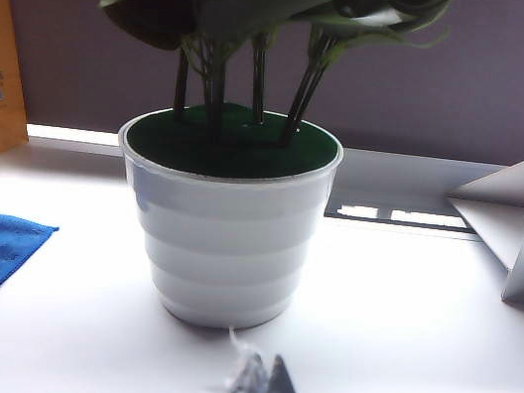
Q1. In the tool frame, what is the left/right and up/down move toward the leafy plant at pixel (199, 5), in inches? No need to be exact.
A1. To line the gripper up with the leafy plant at pixel (199, 5) in its own frame, it should move 2 in left and 2 in up.

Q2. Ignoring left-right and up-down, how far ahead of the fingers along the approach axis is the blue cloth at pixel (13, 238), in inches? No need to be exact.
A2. 11 in or so.

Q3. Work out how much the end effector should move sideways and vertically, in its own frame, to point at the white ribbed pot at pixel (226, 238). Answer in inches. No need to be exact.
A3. Aligning the claw with the white ribbed pot at pixel (226, 238) in the gripper's own frame takes 2 in left and 3 in down.

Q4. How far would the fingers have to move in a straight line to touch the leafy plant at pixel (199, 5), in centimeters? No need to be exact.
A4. The leafy plant at pixel (199, 5) is 20 cm away.

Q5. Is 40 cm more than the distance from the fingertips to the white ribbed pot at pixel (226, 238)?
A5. Yes.

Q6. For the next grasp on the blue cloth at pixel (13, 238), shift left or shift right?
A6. My answer: left.

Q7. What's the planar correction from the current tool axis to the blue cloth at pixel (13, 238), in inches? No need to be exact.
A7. To center the blue cloth at pixel (13, 238) on the tool axis, the gripper moves 10 in left and 6 in down.

